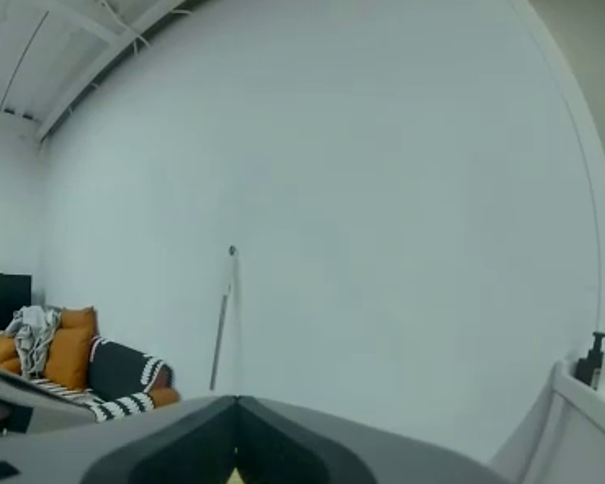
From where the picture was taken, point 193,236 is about 35.1 inches away.
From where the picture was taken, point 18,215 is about 59.2 inches away.
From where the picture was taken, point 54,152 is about 66.0 inches away.
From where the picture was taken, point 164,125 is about 41.2 inches away.
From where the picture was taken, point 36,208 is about 66.4 inches away.
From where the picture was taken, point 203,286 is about 33.3 inches away.
